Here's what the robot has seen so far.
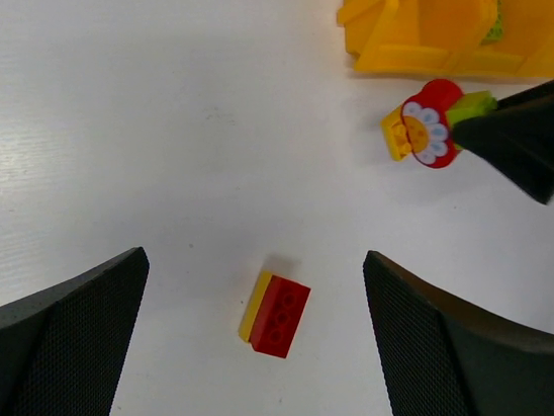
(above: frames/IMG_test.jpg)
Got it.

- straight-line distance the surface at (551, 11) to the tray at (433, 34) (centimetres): 13.0
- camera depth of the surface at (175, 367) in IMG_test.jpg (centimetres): 33.6
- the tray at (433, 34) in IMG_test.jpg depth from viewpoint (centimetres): 41.9
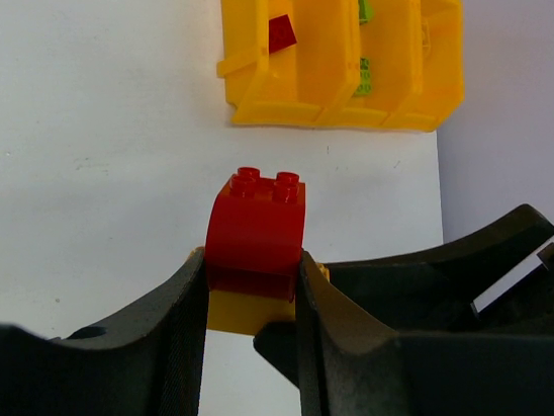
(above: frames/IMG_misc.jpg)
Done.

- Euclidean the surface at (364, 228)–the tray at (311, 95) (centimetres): 20.9
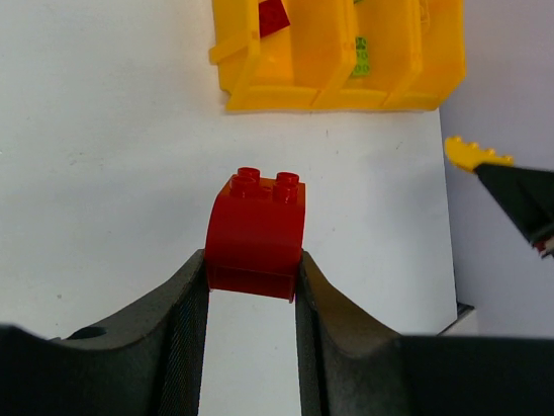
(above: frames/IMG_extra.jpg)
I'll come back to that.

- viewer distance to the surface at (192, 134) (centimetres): 38.6
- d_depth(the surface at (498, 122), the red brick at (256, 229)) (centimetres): 48.7
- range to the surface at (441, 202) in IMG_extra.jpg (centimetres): 67.6
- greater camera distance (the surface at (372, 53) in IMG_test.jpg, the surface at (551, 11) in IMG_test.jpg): surface at (551, 11) in IMG_test.jpg
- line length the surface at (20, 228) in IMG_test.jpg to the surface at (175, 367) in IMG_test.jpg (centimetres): 16.7
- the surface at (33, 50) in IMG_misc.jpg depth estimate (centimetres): 30.0
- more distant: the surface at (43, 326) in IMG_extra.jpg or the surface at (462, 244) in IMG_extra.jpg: surface at (462, 244) in IMG_extra.jpg
